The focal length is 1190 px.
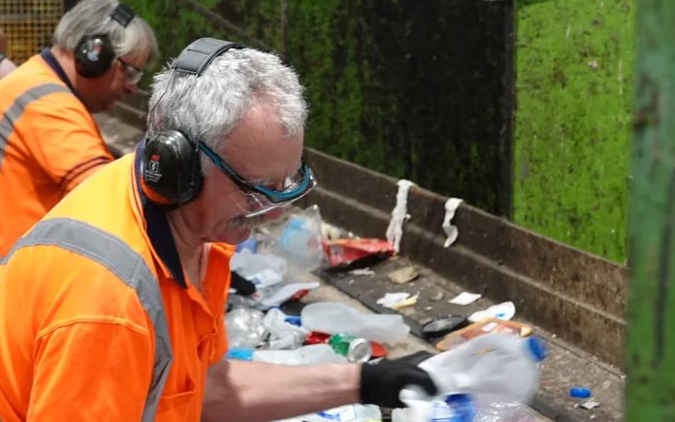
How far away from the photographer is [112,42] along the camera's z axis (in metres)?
3.71

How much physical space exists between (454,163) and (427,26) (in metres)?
0.78

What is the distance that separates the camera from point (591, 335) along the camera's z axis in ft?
14.7

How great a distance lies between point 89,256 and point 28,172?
5.97 feet

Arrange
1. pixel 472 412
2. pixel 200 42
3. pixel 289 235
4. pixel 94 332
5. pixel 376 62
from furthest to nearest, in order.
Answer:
pixel 376 62, pixel 289 235, pixel 472 412, pixel 200 42, pixel 94 332

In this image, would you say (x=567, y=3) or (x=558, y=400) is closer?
(x=558, y=400)

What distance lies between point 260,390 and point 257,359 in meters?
1.67

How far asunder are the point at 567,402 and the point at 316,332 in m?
1.07

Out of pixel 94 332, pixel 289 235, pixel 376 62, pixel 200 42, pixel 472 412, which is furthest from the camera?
pixel 376 62

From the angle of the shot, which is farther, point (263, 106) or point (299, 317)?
point (299, 317)

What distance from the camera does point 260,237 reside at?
625 centimetres

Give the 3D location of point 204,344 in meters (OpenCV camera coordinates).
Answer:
(-0.25, 0.25, 2.18)

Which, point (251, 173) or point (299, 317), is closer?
point (251, 173)

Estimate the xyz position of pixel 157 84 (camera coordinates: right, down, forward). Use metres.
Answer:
(-0.33, -0.23, 2.15)

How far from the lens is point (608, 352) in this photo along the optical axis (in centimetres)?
437

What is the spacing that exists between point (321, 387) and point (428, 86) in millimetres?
4340

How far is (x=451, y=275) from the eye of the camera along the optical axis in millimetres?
5544

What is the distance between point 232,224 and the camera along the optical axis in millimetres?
2081

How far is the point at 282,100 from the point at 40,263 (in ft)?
1.58

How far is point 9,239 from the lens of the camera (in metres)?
3.61

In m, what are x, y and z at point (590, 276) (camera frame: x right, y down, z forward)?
(0.97, 0.25, 4.60)

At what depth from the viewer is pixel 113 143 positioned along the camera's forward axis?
934cm

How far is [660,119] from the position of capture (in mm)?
981
